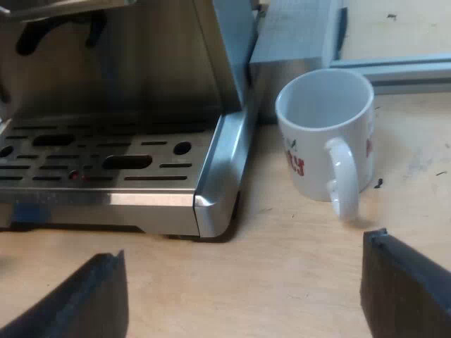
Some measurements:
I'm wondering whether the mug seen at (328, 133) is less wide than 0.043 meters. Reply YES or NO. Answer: NO.
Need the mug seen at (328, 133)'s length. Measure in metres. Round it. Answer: The longest visible dimension of the mug seen at (328, 133) is 0.12 meters.
